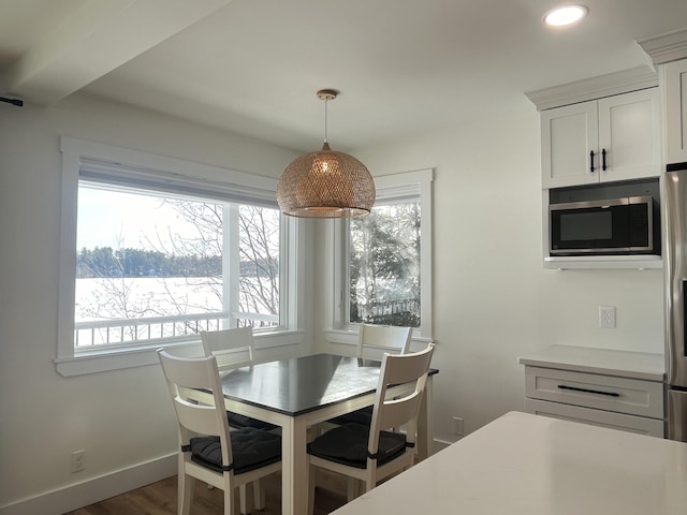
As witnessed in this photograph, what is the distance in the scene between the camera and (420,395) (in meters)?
2.43

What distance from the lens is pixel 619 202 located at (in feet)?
8.11

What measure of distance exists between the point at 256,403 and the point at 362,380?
0.65 metres

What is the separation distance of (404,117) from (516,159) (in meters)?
0.78

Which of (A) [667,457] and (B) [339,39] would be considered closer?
(A) [667,457]

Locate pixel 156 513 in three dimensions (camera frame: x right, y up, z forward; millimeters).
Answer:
(-1012, -1383, 2633)

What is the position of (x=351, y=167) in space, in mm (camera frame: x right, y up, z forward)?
(40, 442, 2402)

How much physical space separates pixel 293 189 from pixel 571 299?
180 centimetres

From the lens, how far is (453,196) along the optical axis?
3.45m

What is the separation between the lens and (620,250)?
248 centimetres

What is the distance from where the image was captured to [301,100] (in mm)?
2904

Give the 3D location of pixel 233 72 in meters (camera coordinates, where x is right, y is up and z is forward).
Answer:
(-0.56, 0.95, 2.49)

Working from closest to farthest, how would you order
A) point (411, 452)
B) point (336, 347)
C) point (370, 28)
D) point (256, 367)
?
point (370, 28)
point (411, 452)
point (256, 367)
point (336, 347)

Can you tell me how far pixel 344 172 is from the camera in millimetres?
2371

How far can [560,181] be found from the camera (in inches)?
106

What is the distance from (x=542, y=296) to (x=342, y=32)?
1.98 metres

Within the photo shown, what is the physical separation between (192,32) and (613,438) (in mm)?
2113

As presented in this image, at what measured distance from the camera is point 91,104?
280cm

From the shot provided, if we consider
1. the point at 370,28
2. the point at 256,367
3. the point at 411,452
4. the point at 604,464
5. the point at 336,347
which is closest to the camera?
the point at 604,464

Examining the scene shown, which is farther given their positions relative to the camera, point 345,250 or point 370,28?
point 345,250

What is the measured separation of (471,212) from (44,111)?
264 centimetres

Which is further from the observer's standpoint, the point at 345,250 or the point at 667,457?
the point at 345,250

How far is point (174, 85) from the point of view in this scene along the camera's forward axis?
266 cm
